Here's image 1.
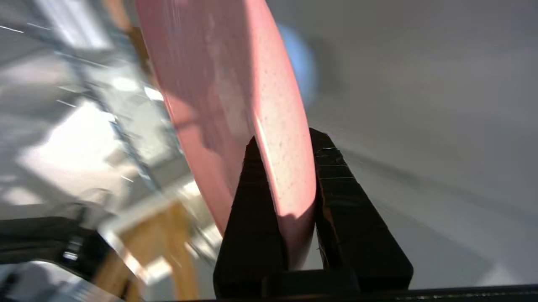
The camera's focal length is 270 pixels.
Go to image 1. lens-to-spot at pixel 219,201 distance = 21.7 centimeters
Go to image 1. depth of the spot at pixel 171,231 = 24.9 centimeters
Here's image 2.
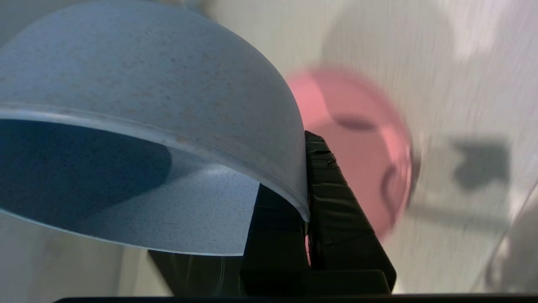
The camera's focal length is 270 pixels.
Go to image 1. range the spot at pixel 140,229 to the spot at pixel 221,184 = 9.5 centimeters
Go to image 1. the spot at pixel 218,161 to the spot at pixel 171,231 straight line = 9.4 centimeters
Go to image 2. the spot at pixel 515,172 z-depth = 19.6 centimeters
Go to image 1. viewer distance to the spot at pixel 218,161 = 20.6 centimeters
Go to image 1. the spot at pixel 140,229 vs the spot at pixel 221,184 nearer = the spot at pixel 221,184
